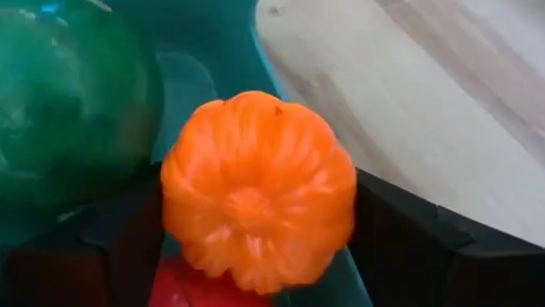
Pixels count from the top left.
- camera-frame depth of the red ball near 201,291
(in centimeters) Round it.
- Depth: 9 cm.
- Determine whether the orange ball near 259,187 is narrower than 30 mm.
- no
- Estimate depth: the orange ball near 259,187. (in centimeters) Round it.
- Its depth is about 8 cm.
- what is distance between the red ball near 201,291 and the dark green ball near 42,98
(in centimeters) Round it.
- Somewhere around 6 cm.
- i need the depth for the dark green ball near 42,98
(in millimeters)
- About 83 mm from the camera.
